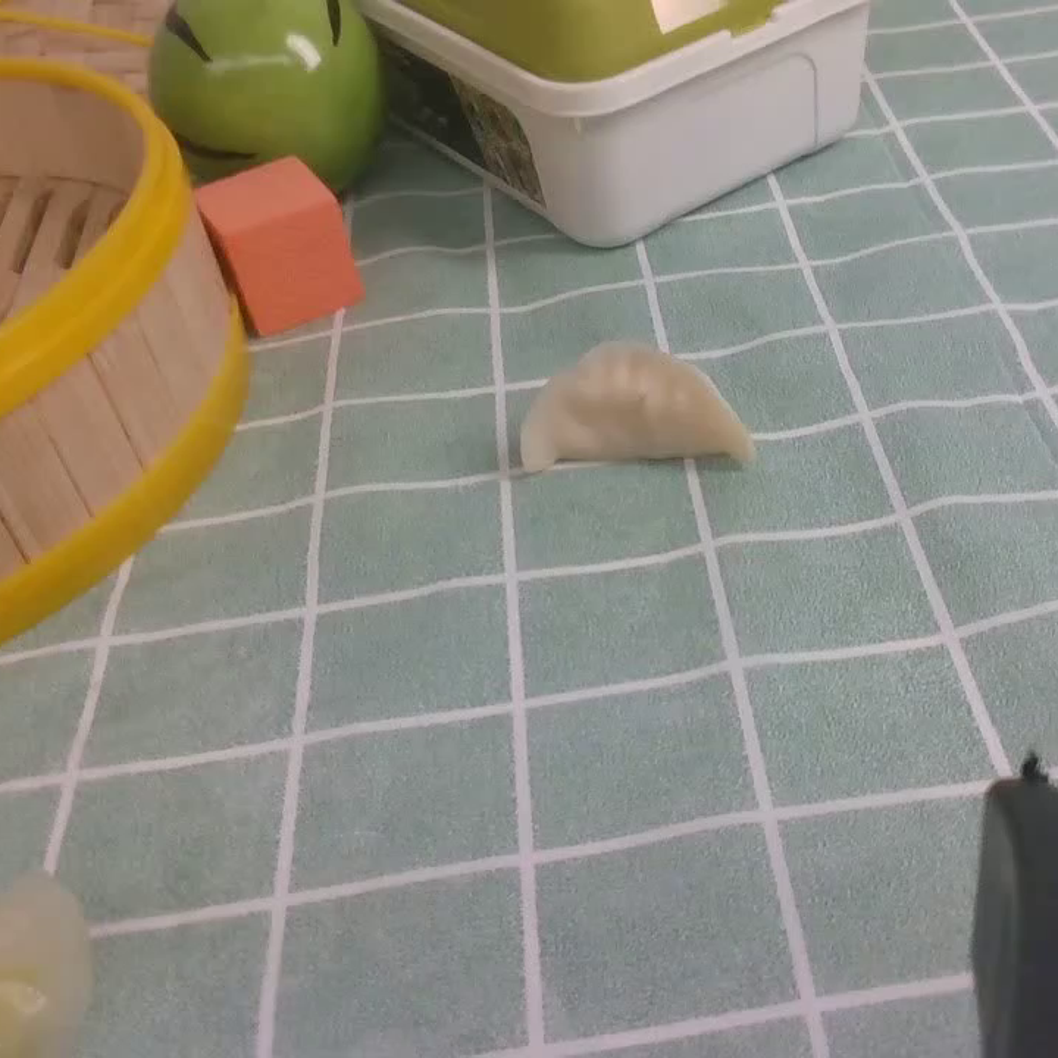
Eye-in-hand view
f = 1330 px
(1) Can I get the width of the dumpling near column 628, row 406? I need it in inches. Number only.
Solution: 1.2
(2) how long is the dumpling near column 628, row 406 actually, not in the image
I need it in inches. Number only.
Solution: 1.9
